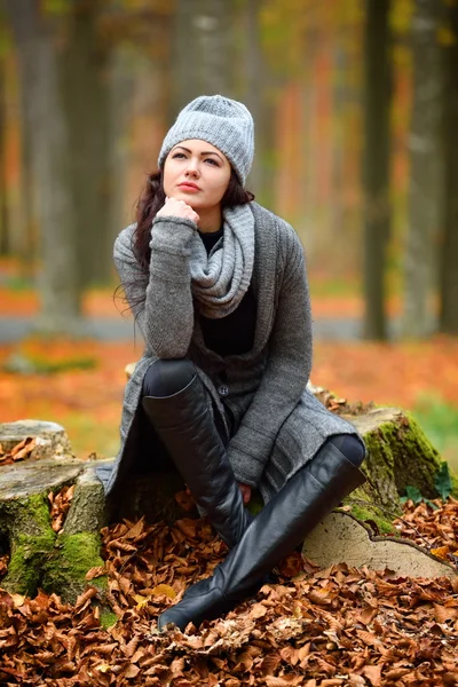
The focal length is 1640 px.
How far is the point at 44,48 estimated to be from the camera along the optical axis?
21.9 metres

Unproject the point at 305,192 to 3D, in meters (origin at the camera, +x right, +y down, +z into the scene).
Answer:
(3.29, -6.51, 70.85)

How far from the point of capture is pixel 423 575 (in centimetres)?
642

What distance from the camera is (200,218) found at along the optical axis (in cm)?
676

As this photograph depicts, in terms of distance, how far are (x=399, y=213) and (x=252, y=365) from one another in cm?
4279

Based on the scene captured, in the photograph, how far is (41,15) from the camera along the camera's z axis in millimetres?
22096

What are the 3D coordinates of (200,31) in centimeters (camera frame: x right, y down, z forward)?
(-31, -345, 1811)

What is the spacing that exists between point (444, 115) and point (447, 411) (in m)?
8.68

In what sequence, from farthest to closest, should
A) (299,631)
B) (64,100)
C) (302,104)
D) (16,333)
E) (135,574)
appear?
(302,104) > (64,100) > (16,333) > (135,574) > (299,631)

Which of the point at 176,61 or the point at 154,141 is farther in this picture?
the point at 154,141

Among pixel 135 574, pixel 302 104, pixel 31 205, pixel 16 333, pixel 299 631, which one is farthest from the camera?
pixel 302 104

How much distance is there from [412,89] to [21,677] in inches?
695

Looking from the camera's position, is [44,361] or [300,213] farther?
[300,213]

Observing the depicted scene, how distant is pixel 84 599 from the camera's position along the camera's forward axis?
6.31 meters

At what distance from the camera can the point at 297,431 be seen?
6.70 meters

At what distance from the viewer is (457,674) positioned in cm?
520

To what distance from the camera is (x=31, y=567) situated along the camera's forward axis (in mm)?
6513

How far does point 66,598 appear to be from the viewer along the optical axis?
6454 millimetres

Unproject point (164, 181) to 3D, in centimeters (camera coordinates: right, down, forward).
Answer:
(-26, -66, 664)

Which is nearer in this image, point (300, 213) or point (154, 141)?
point (154, 141)

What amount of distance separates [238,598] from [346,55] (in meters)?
42.4

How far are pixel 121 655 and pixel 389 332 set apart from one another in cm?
1917

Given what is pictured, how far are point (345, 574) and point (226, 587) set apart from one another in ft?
1.85
